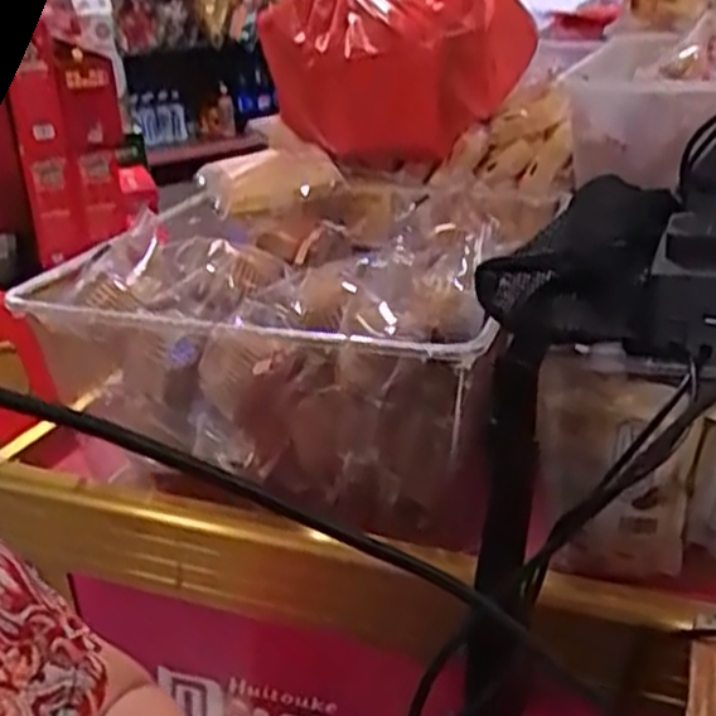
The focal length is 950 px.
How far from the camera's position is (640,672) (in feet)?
1.60

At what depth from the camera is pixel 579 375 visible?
47.4cm

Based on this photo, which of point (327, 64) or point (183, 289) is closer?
point (183, 289)

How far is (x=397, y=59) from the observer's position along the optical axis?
0.76 metres

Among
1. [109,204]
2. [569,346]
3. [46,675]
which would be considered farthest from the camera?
[109,204]

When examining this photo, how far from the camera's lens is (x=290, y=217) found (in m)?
0.79

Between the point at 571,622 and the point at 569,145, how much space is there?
1.327ft

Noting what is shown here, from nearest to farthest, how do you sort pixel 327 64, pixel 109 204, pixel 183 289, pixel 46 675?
pixel 46 675
pixel 183 289
pixel 327 64
pixel 109 204

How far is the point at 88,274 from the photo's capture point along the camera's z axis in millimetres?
600

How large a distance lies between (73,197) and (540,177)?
1.81 meters

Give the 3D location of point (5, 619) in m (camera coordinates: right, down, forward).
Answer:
(-0.108, 0.081, 0.293)

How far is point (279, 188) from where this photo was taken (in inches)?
31.06

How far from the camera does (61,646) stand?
312 millimetres

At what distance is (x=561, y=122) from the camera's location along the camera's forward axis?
2.484ft

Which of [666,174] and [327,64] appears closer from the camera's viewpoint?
[666,174]

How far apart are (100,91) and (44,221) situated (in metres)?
0.37

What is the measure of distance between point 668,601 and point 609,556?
0.160ft

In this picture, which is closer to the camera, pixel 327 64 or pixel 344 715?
pixel 344 715

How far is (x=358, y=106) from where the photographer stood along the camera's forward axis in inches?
30.65

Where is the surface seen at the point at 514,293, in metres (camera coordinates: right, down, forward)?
(0.083, -0.034, 0.505)

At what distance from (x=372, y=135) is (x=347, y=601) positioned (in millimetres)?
399

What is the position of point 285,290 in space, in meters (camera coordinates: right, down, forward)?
(-0.048, -0.044, 0.635)

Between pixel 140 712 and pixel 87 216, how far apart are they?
219.7cm
